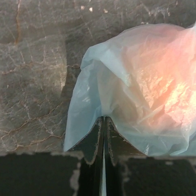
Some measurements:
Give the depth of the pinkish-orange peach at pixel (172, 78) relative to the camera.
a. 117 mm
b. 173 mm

a.

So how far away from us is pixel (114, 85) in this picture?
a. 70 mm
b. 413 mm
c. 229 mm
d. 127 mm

d.

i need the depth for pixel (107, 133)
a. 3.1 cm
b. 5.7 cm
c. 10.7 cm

c.

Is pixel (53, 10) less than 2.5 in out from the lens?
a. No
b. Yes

a.

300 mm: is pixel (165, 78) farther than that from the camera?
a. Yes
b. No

b.

